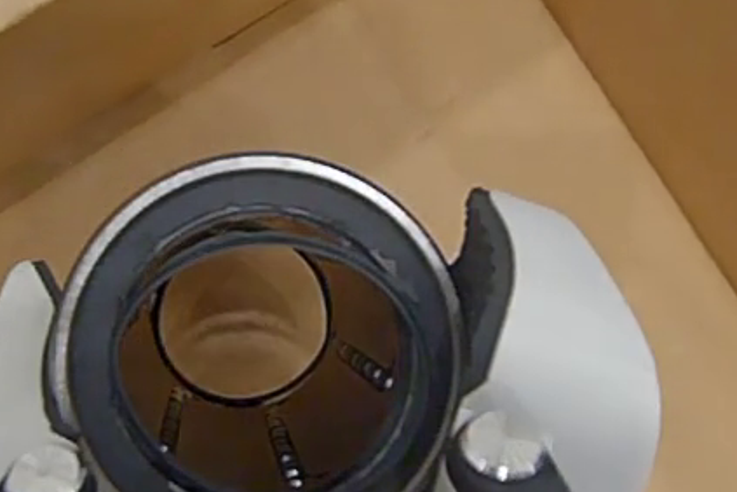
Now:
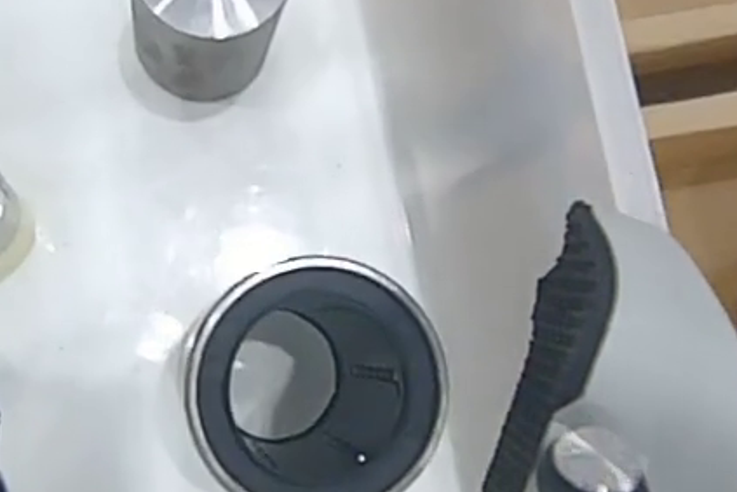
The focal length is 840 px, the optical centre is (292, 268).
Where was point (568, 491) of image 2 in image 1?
on the gripper
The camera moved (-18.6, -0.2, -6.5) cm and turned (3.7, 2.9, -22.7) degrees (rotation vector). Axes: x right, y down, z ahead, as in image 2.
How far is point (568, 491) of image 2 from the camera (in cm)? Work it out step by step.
In image 1: it moves with the camera, so can't triangulate
Depth ≈ 8.4 cm
